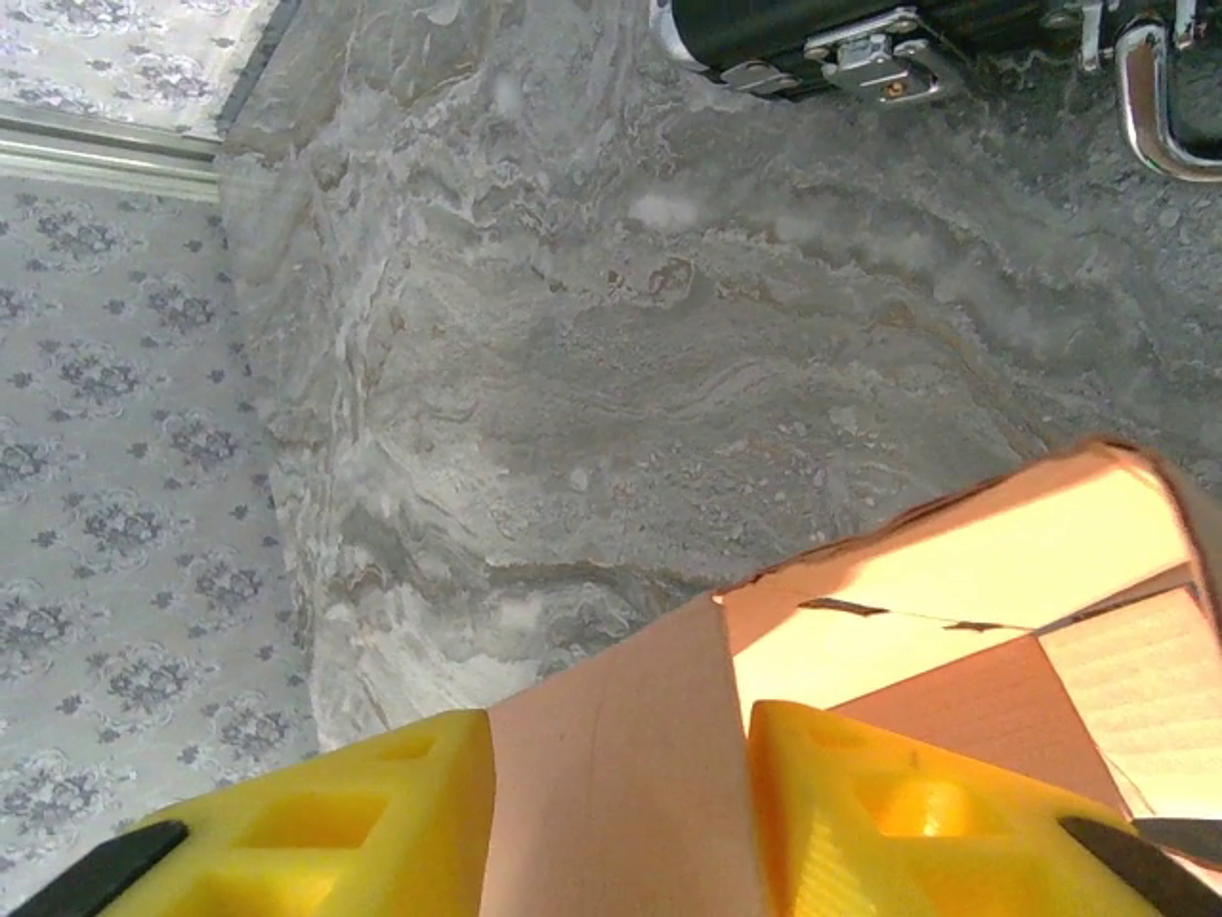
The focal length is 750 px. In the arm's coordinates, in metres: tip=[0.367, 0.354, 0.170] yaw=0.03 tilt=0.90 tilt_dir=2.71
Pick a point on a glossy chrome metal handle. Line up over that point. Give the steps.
Glossy chrome metal handle: pixel (1142, 48)
Going straight down, the gripper lands at: (659, 725)
Gap right in the picture ≈ 0.025 m
Gap up in the picture ≈ 0.108 m
Picture right, in the arm's axes = (cos(yaw), sin(yaw)) = (cos(0.03), sin(0.03)) = (1.000, 0.030)
Picture up, in the arm's axes = (-sin(yaw), cos(yaw)) = (-0.030, 1.000)
Move = gap right × picture right + gap up × picture up = 0.025 × (1.000, 0.030) + 0.108 × (-0.030, 1.000) = (0.022, 0.109) m
Goal = tip + move = (0.367, 0.354) + (0.022, 0.109) = (0.389, 0.463) m
Length of the move = √(0.022² + 0.109²) = 0.111 m
Already lined up (within 0.02 m)? 0.111 ≥ 0.02, so no
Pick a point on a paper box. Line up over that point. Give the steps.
Paper box: pixel (631, 788)
Going straight down, the gripper lands at: (659, 725)
Gap right in the picture ≈ -0.001 m
Gap up in the picture ≈ -0.008 m
Picture right, in the arm's axes = (cos(yaw), sin(yaw)) = (cos(0.03), sin(0.03)) = (1.000, 0.030)
Picture up, in the arm's axes = (-sin(yaw), cos(yaw)) = (-0.030, 1.000)
Move = gap right × picture right + gap up × picture up = -0.001 × (1.000, 0.030) + (-0.008) × (-0.030, 1.000) = (-0.001, -0.008) m
Goal = tip + move = (0.367, 0.354) + (-0.001, -0.008) = (0.366, 0.346) m
Length of the move = √((-0.001)² + (-0.008)²) = 0.008 m
Already lined up (within 0.02 m)? 0.008 < 0.02, so yes
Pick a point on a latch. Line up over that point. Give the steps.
Latch: pixel (888, 58)
Going straight down, the gripper lands at: (659, 725)
Gap right in the picture ≈ -0.019 m (measured parallel to the ground, though from here the point appears right of the landing spot)
Gap up in the picture ≈ 0.117 m
Picture right, in the arm's axes = (cos(yaw), sin(yaw)) = (cos(0.03), sin(0.03)) = (1.000, 0.030)
Picture up, in the arm's axes = (-sin(yaw), cos(yaw)) = (-0.030, 1.000)
Move = gap right × picture right + gap up × picture up = -0.019 × (1.000, 0.030) + 0.117 × (-0.030, 1.000) = (-0.023, 0.116) m
Goal = tip + move = (0.367, 0.354) + (-0.023, 0.116) = (0.344, 0.470) m
Length of the move = √((-0.023)² + 0.116²) = 0.118 m
Already lined up (within 0.02 m)? 0.118 ≥ 0.02, so no
